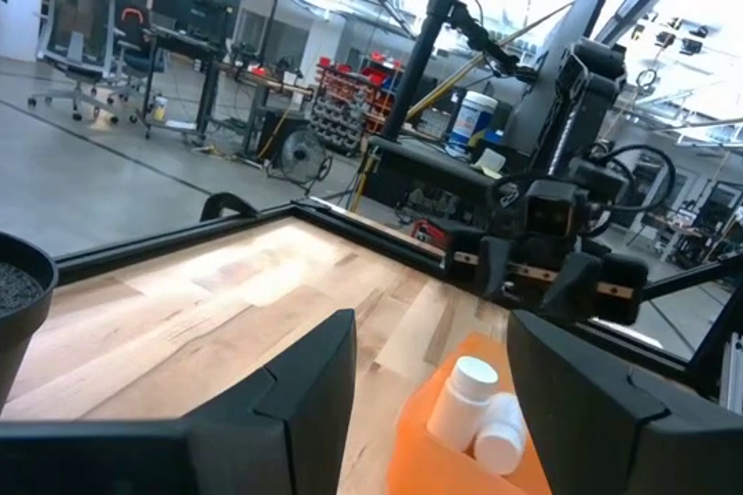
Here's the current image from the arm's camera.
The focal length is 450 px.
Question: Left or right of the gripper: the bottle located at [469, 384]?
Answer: Right.

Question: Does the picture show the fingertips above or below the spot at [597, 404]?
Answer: Above.

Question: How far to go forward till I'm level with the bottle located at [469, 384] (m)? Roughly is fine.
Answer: 0.17 m.

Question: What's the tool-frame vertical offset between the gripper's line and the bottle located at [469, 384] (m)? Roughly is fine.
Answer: Down by 0.14 m.

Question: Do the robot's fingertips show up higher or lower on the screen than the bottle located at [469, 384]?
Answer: Higher.

